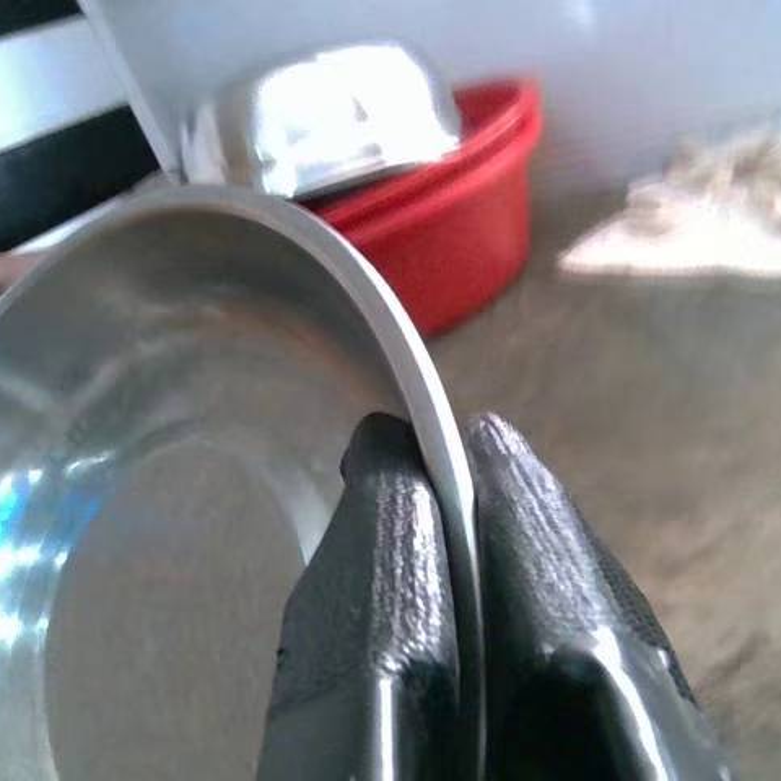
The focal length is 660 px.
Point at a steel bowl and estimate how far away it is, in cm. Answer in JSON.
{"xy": [327, 121], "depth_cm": 39.3}
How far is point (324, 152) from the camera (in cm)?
38.9
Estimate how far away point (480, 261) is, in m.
0.40
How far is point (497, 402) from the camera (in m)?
0.34
